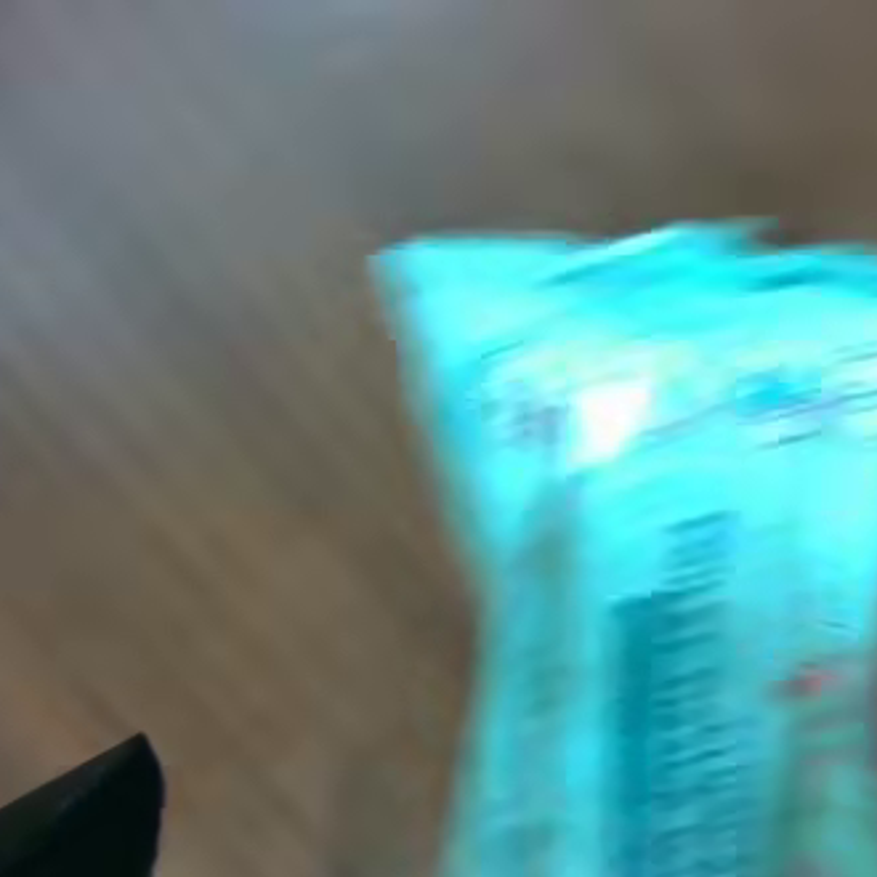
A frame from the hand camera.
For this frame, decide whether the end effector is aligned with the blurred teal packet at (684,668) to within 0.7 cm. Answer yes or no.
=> No
